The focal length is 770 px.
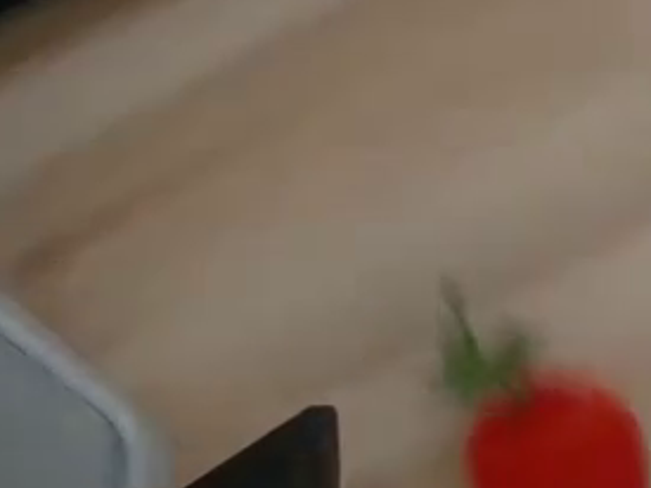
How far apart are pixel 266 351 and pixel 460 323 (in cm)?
4.9

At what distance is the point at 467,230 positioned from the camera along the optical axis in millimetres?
191

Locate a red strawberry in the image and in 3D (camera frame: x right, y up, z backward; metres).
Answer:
(559, 458), at (0.048, -0.044, -0.149)

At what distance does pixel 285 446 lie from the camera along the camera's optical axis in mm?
91

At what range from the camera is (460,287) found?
0.617 feet

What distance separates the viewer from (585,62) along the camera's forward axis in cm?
19.5

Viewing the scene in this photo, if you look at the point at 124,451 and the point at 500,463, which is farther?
the point at 124,451

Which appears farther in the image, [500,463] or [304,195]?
[304,195]

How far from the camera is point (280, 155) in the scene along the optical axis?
0.203 metres

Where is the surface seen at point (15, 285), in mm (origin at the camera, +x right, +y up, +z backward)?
(-77, -11, -207)

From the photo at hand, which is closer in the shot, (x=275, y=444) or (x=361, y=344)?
(x=275, y=444)

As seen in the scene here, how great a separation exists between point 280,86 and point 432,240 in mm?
57

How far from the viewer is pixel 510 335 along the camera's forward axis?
0.184 m

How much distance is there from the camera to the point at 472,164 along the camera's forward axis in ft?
0.638

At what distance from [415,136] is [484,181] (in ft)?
0.069

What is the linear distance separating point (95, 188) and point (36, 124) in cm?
2.4

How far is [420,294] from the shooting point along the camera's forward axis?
0.622 ft

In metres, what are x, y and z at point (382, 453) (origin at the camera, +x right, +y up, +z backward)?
(0.014, -0.051, -0.183)
